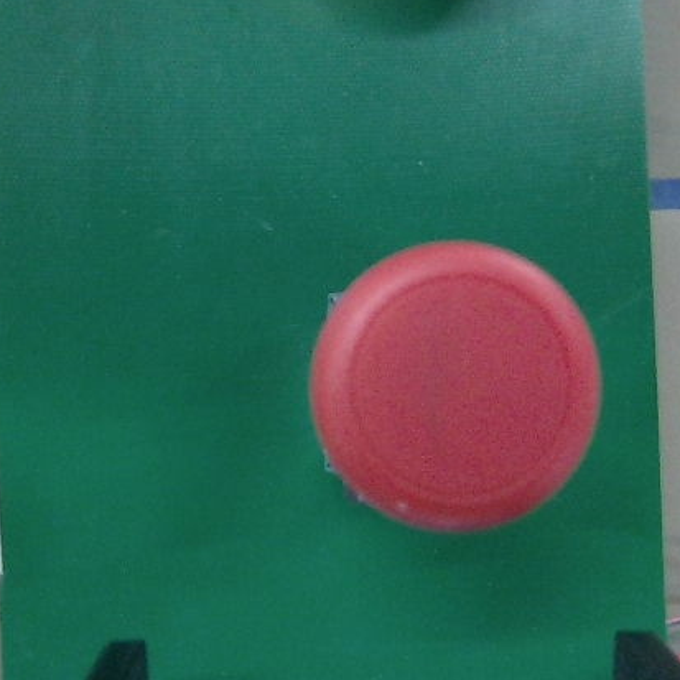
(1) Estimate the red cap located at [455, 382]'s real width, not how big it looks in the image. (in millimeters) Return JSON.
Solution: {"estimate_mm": 57}
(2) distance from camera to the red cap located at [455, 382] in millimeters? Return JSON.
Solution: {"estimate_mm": 144}
